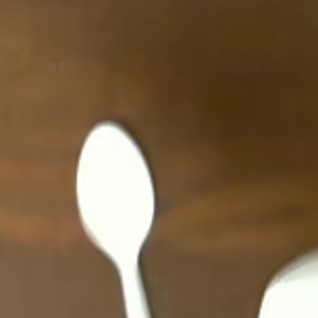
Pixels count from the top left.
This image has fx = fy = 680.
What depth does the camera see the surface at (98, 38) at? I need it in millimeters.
About 373 mm

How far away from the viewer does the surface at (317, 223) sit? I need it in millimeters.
About 355 mm

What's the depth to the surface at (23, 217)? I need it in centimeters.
About 34.3 cm

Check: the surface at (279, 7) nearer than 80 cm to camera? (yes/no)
Yes

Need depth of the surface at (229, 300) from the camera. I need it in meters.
About 0.341 m

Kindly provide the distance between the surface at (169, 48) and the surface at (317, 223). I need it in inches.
About 4.8 in

